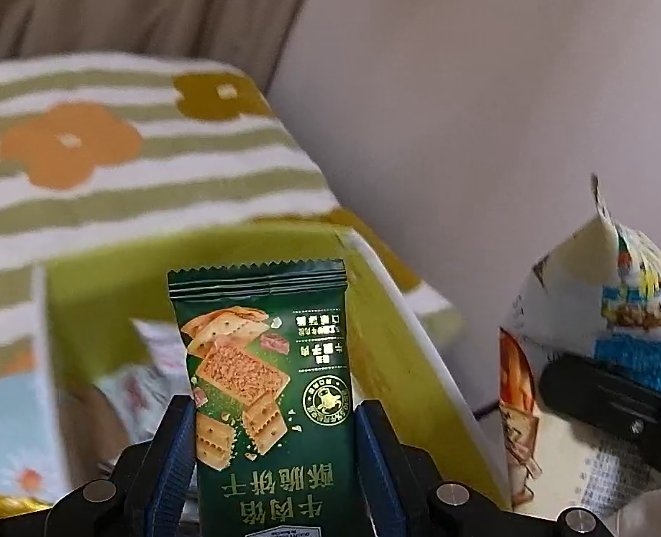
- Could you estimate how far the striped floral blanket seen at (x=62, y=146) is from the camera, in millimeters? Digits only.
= 723
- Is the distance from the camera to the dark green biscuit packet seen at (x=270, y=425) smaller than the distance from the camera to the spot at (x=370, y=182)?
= Yep
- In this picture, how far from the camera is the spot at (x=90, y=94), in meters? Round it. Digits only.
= 0.85
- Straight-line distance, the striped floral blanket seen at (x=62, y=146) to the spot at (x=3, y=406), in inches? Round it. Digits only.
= 25
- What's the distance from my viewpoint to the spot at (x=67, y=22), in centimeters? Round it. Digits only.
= 91
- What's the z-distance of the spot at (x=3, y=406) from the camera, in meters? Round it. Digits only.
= 0.28
